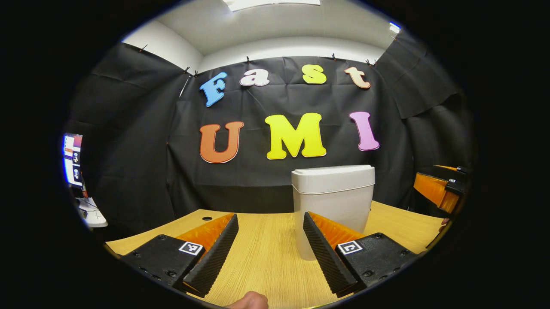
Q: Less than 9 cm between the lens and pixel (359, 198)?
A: nope
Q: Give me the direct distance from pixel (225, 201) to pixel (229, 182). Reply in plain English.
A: I'd say 12.4 cm.
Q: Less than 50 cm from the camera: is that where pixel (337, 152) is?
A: nope
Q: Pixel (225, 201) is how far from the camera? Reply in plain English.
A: Close to 67.8 cm.
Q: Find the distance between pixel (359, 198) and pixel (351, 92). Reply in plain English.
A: roughly 83.3 cm
